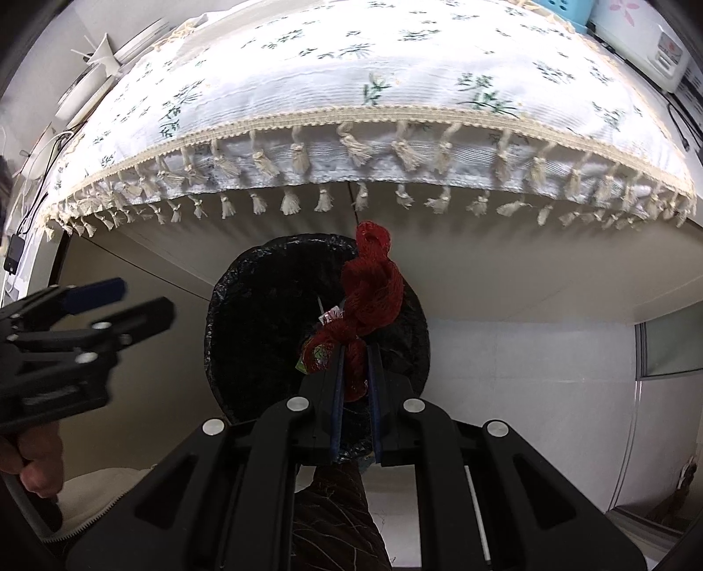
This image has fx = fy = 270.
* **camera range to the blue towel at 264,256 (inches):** not in the image
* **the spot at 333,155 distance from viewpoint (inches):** 6.3
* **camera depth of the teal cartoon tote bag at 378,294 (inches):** not found
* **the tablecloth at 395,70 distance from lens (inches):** 4.5
